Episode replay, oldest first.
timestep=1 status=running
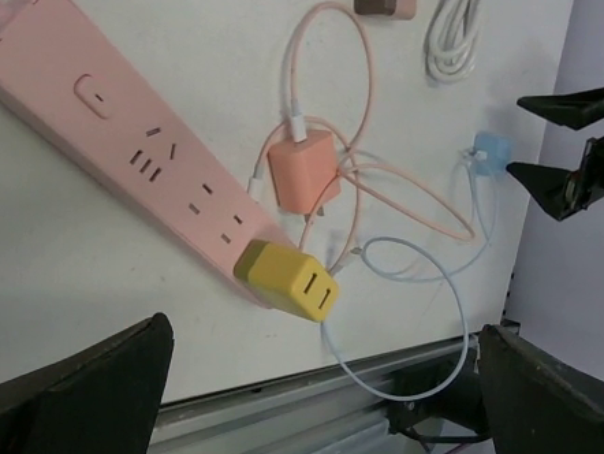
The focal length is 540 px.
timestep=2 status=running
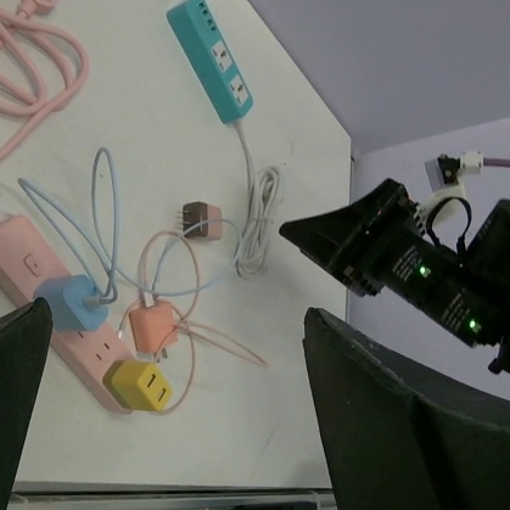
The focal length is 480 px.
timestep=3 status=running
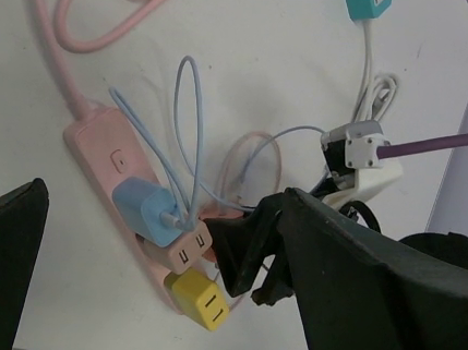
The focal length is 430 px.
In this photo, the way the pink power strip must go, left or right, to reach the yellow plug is right.
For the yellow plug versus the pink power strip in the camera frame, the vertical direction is down.
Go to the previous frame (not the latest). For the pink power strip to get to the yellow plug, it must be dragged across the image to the right.
